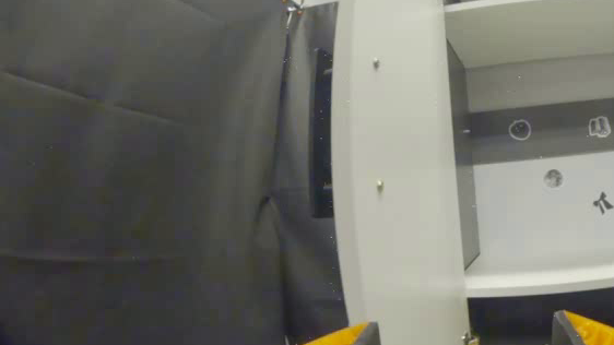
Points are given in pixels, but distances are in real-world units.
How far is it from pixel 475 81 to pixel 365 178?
60.5cm

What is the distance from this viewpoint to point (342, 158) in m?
0.200

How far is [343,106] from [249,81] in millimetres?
1087

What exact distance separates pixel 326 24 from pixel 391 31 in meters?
1.146

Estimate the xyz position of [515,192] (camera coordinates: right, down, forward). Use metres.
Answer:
(0.410, 0.053, 0.606)

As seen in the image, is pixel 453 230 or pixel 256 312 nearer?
pixel 453 230

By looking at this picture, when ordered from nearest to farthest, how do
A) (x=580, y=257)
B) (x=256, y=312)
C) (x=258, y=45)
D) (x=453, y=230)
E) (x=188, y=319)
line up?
(x=453, y=230) → (x=580, y=257) → (x=188, y=319) → (x=256, y=312) → (x=258, y=45)

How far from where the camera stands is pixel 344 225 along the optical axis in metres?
0.196

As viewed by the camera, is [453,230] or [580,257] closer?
[453,230]

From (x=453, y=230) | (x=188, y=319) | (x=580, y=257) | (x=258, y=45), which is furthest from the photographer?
(x=258, y=45)

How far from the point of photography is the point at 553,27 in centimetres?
43.2

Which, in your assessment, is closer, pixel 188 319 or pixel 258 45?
pixel 188 319

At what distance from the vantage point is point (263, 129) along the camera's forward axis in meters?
1.241

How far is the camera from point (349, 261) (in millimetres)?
194

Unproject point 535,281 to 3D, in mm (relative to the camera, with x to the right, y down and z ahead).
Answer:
(281, 173, 364)

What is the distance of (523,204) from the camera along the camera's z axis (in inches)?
23.33

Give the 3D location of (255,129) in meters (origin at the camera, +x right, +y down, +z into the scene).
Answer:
(-0.188, -0.162, 1.216)

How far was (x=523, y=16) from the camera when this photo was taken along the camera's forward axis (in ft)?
1.373

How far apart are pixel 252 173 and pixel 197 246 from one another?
0.342 meters

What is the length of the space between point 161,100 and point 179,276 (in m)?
0.544

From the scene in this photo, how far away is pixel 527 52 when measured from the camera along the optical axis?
0.550 metres

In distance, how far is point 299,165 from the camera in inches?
47.40

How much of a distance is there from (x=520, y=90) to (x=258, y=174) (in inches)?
34.27
